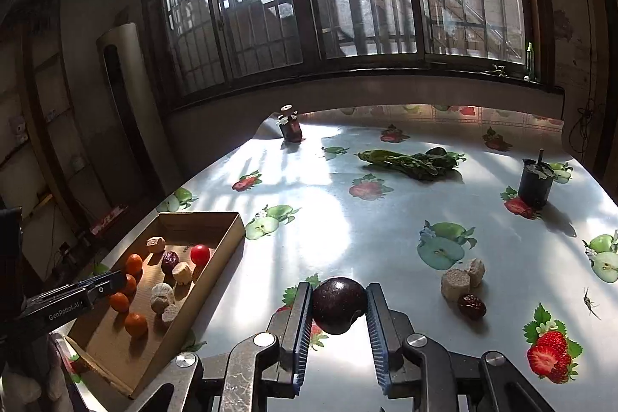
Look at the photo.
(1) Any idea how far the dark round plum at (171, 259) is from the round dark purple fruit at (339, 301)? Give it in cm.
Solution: 32.6 cm
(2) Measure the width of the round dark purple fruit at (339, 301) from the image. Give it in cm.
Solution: 2.5 cm
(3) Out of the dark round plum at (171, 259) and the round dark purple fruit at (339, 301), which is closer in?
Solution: the round dark purple fruit
